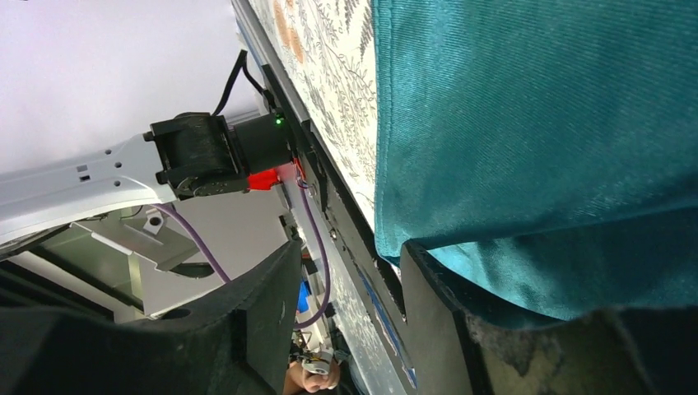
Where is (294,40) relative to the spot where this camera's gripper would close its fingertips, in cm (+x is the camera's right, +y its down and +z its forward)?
(-4.6, -14.8, 13.7)

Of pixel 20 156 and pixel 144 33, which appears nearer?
pixel 144 33

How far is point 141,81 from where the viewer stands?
610 millimetres

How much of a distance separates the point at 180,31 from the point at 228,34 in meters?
0.076

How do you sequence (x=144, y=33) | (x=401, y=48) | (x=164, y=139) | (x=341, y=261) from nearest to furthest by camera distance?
(x=401, y=48)
(x=164, y=139)
(x=341, y=261)
(x=144, y=33)

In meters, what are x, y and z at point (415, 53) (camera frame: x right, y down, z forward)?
(0.021, -0.050, 0.119)

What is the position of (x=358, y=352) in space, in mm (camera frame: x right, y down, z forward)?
(11, 281, 660)

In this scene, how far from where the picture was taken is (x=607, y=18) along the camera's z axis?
6.7cm

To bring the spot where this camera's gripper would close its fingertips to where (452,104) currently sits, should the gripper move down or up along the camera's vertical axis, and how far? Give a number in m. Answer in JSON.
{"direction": "up", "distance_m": 0.050}

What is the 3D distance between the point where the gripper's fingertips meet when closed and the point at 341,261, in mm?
303

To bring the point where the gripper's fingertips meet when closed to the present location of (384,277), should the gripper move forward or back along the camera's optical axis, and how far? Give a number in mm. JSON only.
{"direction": "forward", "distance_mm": 142}

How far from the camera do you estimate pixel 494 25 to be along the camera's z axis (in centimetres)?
9.0

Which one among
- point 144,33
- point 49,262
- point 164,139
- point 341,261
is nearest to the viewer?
point 164,139

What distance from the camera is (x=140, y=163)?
1.131 ft

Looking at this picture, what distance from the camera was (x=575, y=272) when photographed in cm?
9.8

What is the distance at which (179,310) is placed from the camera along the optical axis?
0.075 metres

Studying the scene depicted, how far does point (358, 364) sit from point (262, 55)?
61.1 centimetres

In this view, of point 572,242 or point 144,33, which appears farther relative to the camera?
point 144,33

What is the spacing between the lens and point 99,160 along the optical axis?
335mm

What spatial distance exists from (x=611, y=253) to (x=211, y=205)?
2.565m

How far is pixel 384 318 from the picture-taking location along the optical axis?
0.334 m

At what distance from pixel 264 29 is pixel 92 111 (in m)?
0.417

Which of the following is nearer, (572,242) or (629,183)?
(629,183)

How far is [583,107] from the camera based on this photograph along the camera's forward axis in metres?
0.078

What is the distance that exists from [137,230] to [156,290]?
1.772m

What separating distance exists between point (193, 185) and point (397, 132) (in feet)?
0.957

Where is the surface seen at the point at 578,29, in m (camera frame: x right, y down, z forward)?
(0.047, -0.036, 0.073)
